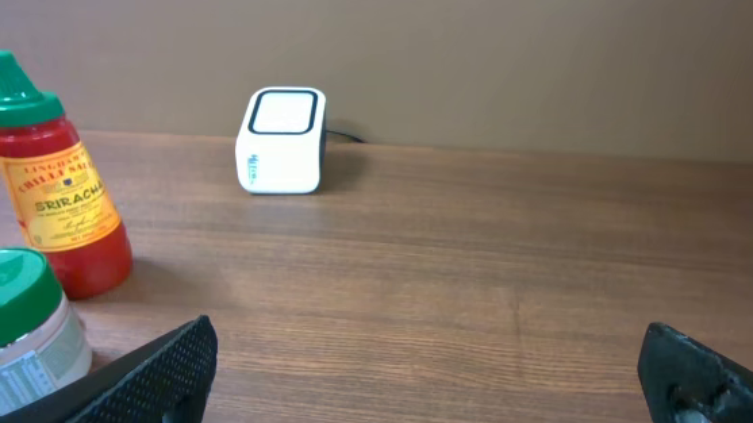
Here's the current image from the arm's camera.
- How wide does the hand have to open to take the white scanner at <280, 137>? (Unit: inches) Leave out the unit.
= 4
